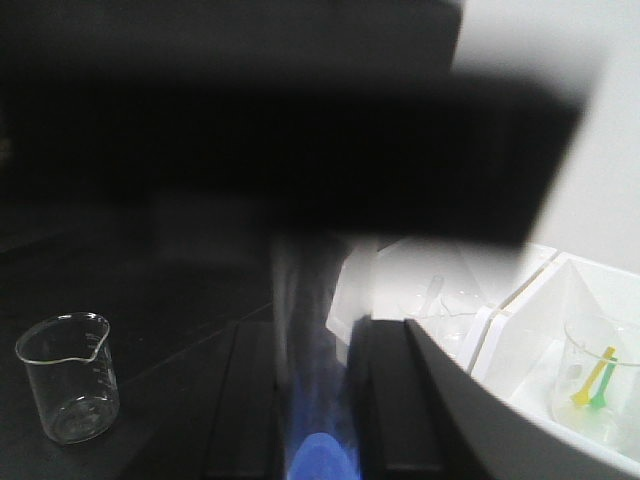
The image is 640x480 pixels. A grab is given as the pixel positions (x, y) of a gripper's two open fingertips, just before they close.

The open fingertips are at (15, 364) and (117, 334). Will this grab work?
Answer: Yes

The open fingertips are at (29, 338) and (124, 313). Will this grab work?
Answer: No

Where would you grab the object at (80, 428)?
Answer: [[14, 376], [120, 342]]

